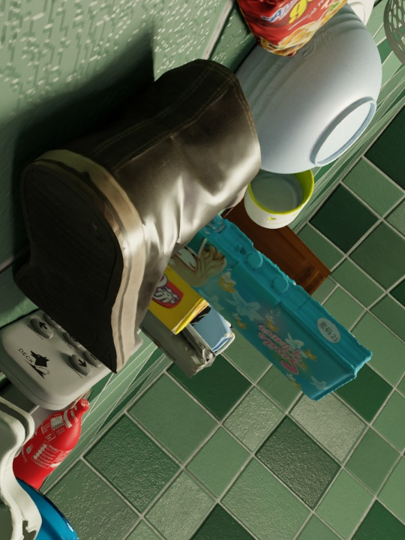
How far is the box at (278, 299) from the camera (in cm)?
66.0
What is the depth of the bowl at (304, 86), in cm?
55.2
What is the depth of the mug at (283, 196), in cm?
90.3
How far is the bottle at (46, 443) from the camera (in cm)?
71.5
